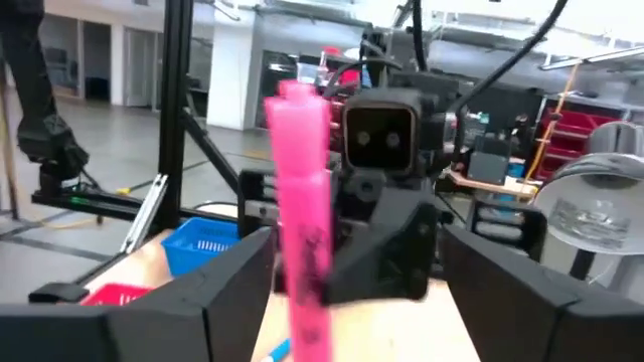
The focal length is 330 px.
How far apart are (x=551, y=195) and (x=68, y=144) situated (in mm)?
812

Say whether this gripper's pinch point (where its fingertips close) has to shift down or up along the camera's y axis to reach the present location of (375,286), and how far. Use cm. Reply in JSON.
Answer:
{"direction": "down", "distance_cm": 2.9}

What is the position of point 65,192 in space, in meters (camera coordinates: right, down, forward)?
(-0.520, 0.021, 0.647)

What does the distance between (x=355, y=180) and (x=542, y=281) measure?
0.138 metres

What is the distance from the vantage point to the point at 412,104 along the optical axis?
0.623 ft

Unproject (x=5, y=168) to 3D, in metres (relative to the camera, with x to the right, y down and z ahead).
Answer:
(-2.098, -0.090, 2.119)

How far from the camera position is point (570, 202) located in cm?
39.4

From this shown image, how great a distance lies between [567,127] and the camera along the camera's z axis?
155.69 inches

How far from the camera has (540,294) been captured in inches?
2.46

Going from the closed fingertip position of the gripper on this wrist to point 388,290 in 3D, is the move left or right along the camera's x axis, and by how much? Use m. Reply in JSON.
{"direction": "right", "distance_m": 0.021}

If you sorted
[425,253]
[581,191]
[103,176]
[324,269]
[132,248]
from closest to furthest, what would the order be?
[324,269], [425,253], [581,191], [132,248], [103,176]

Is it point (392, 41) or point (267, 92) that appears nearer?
point (392, 41)

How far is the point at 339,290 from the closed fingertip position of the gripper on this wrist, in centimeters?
2.9

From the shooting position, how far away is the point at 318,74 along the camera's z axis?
2.685m

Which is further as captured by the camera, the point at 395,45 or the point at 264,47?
the point at 264,47

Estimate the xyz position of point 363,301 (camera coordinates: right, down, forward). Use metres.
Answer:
(0.017, 0.052, 0.141)

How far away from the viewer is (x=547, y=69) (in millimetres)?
4269

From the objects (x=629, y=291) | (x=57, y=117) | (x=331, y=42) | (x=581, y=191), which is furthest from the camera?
(x=331, y=42)

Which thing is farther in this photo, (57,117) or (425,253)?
(57,117)

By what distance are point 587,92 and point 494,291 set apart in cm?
550.9

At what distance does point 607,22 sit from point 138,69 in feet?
21.022

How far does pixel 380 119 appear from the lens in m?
0.197

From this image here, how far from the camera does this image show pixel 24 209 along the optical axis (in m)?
2.306

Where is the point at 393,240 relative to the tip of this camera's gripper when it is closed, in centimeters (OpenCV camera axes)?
(2.2, 0.9, 4.2)

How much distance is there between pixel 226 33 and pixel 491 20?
145.62 inches

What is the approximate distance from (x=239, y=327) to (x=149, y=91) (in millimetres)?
5860

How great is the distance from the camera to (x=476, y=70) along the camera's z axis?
174.92 inches
